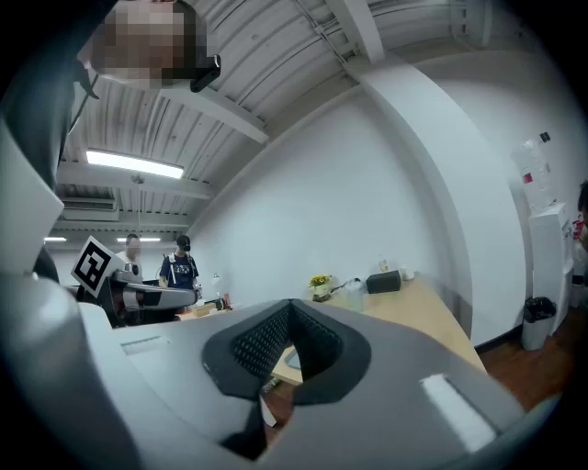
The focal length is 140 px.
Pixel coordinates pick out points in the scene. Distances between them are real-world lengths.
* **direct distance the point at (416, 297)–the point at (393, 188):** 0.8 m
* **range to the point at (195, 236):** 3.2 m
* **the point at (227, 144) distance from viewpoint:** 1.8 m
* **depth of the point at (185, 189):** 2.0 m
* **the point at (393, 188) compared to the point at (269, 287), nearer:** The point at (393, 188)
